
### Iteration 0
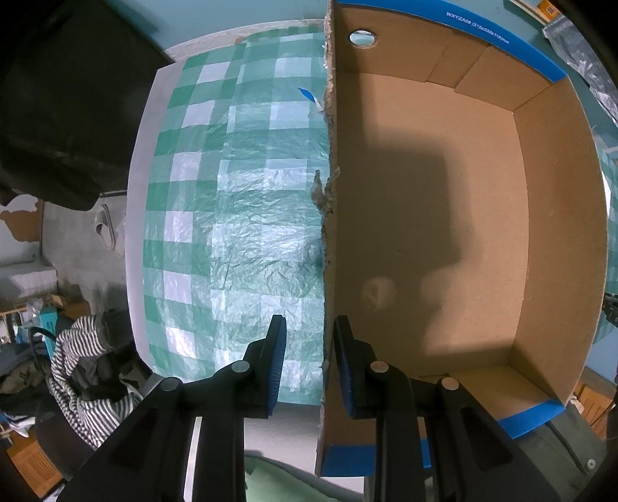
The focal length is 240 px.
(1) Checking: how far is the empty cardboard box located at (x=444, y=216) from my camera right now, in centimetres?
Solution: about 18.1 cm
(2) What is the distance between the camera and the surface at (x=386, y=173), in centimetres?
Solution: about 18.2 cm
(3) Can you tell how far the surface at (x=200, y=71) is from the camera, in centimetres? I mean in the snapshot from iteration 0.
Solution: about 18.8 cm

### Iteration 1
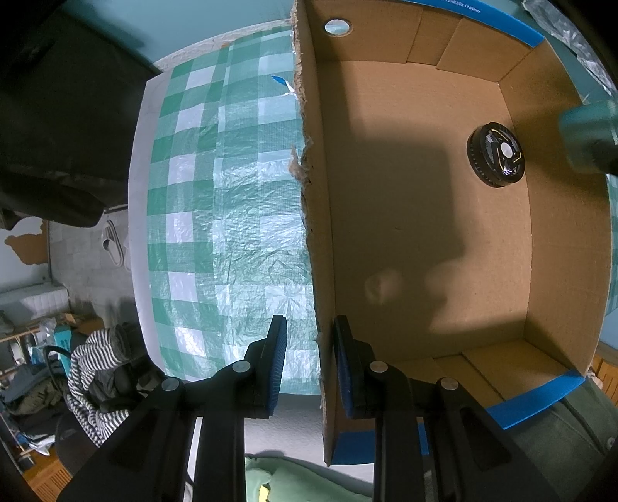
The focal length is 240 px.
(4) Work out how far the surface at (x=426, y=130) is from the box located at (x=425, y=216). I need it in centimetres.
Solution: about 8.2 cm
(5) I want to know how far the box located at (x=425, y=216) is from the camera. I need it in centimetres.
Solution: about 18.0 cm
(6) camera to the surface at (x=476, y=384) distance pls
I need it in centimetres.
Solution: about 13.1 cm
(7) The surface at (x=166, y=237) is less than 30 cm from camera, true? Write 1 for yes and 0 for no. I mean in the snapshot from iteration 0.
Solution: 1
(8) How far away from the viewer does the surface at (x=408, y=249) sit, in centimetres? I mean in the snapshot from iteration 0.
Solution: about 18.6 cm
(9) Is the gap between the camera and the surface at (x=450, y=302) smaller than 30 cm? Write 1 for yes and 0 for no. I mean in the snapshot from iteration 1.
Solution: 1
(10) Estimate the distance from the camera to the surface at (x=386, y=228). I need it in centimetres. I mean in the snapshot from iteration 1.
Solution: about 18.5 cm
